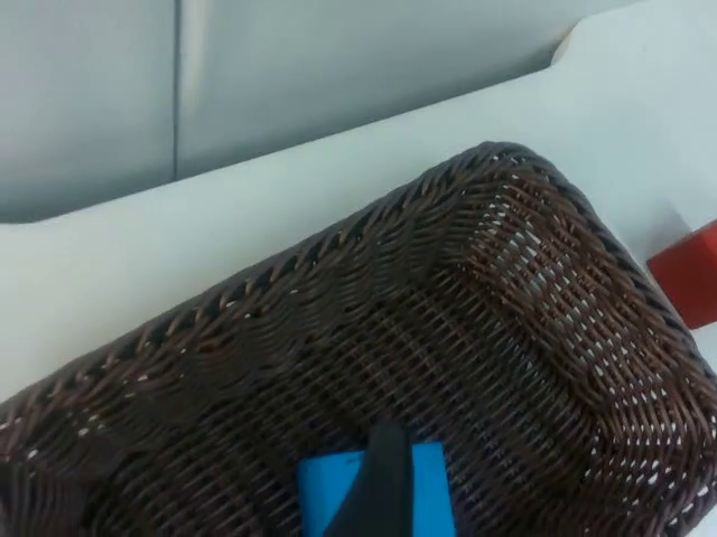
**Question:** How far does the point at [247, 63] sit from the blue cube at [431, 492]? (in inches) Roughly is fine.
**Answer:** 9

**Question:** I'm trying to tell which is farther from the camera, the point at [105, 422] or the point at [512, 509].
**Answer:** point at [512, 509]

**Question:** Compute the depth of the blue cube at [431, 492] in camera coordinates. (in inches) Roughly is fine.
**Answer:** 10

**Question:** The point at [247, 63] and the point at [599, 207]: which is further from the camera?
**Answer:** point at [599, 207]

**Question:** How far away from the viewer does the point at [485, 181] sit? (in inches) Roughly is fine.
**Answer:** 13

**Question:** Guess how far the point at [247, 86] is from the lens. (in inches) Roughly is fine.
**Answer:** 14

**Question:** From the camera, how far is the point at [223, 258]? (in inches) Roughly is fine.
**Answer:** 14

